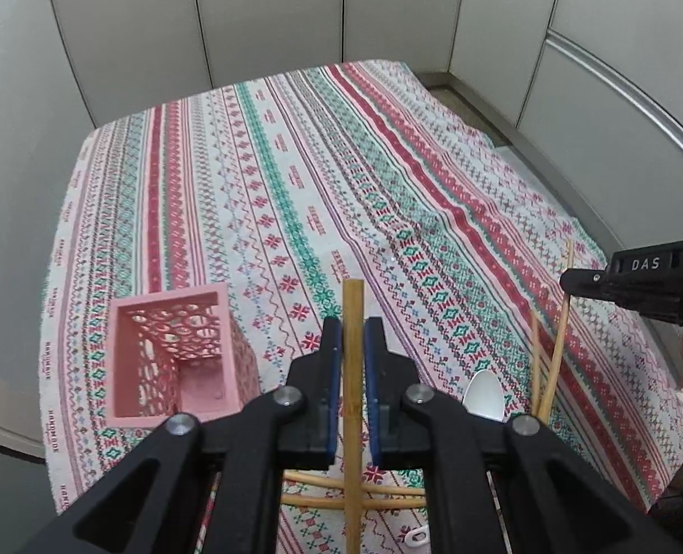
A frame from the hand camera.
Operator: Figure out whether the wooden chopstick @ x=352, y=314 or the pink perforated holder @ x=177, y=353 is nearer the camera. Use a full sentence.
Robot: Comparing the pink perforated holder @ x=177, y=353 and the wooden chopstick @ x=352, y=314, the smaller distance from the camera belongs to the wooden chopstick.
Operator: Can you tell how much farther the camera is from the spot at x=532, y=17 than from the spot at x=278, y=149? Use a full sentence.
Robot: Taking the spot at x=278, y=149 as the reference, the spot at x=532, y=17 is farther away by 182 millimetres.
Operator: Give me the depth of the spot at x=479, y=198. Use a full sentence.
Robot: The camera sees the spot at x=479, y=198 at a depth of 355 millimetres.
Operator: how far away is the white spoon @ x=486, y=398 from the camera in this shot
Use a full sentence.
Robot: The white spoon @ x=486, y=398 lies at roughly 239 millimetres from the camera.
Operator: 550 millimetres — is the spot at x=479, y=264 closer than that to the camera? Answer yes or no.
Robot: Yes.
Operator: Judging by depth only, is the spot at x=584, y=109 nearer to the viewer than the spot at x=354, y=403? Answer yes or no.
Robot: No.
